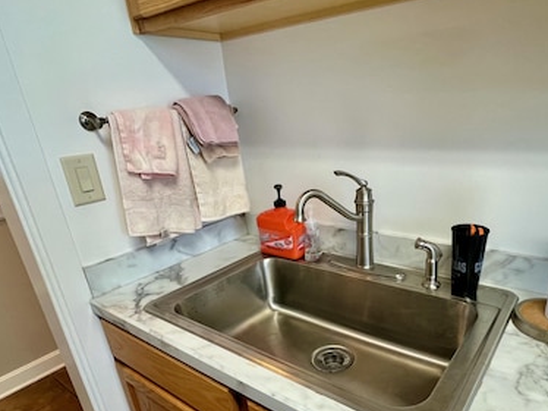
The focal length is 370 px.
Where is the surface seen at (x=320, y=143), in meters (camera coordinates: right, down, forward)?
(0.15, -0.19, 1.21)

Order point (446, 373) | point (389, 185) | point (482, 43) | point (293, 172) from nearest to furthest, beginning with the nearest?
point (446, 373) → point (482, 43) → point (389, 185) → point (293, 172)

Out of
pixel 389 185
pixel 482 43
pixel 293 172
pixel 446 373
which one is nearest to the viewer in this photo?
pixel 446 373

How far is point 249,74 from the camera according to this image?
134 centimetres

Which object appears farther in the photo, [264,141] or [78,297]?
[264,141]

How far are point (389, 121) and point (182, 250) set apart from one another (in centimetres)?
79

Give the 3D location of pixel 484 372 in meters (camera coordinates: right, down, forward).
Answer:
(0.38, 0.30, 0.60)

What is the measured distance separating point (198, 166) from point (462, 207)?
778 millimetres

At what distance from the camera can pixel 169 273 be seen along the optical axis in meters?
1.23

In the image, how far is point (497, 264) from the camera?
2.89 ft

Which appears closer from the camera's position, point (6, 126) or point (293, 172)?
point (6, 126)

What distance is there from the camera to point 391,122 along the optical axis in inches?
40.6

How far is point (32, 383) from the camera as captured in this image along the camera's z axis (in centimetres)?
219

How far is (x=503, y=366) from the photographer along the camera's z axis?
0.61 m

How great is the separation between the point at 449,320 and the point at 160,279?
0.86 m

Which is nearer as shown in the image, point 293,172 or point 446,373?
point 446,373

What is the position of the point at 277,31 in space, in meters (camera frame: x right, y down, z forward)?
(0.03, -0.50, 1.22)

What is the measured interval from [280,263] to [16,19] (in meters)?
0.86

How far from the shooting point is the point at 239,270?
1196 mm

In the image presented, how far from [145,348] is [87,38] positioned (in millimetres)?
802

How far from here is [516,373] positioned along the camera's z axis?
1.93 feet

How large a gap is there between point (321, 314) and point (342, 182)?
43cm

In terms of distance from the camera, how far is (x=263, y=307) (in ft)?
4.06
